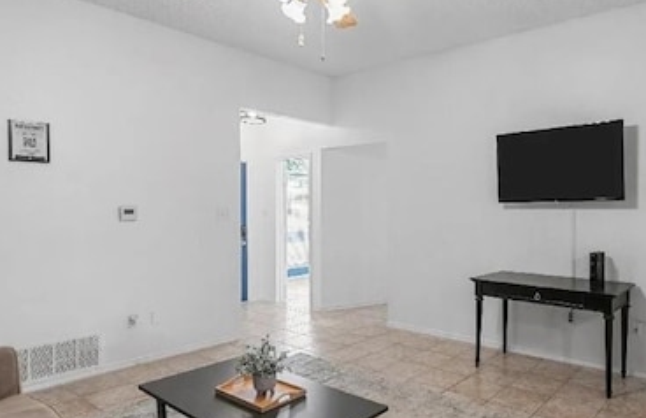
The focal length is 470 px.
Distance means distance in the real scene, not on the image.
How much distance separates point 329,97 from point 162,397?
422 centimetres

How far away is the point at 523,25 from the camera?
152 inches

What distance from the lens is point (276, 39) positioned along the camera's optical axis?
4622 millimetres

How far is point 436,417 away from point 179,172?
3.07m

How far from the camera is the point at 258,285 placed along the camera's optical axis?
705cm

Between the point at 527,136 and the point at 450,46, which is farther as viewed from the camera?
the point at 450,46

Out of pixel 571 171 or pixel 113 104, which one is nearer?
pixel 571 171

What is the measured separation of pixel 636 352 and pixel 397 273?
247 cm

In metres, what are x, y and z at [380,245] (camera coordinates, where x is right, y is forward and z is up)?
(0.85, 6.54, -0.51)

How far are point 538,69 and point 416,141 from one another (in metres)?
1.45

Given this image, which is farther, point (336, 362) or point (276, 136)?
point (276, 136)

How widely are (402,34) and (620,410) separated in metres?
3.50

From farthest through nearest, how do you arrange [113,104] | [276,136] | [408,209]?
[276,136], [408,209], [113,104]

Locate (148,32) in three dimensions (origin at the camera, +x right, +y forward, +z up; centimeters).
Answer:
(-142, 441, 150)

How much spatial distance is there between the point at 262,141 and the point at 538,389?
16.6 ft

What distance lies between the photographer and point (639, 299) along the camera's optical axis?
129 inches

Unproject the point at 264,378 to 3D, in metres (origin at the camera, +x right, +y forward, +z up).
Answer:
(-0.24, 2.26, -0.78)

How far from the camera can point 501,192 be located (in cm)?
404

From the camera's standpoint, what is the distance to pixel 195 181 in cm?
469

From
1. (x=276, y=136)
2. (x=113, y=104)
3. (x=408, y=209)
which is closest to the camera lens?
(x=113, y=104)

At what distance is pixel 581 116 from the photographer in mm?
3636

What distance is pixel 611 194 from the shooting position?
3.28 m

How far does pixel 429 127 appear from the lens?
15.8ft
